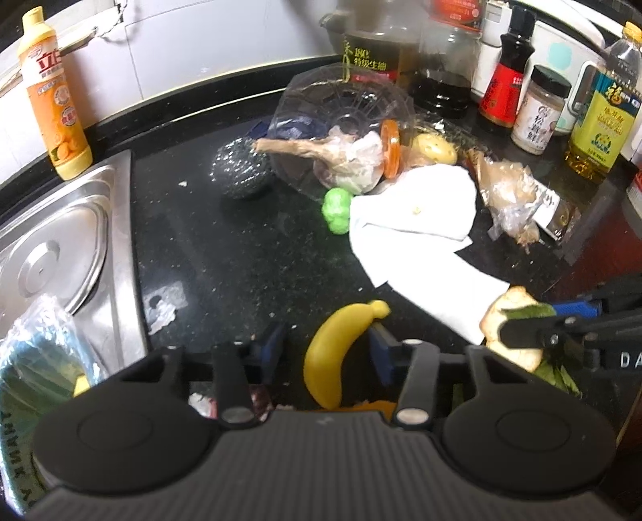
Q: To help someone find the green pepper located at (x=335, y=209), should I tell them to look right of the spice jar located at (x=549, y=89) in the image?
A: No
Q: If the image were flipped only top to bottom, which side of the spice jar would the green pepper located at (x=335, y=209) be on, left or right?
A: Left
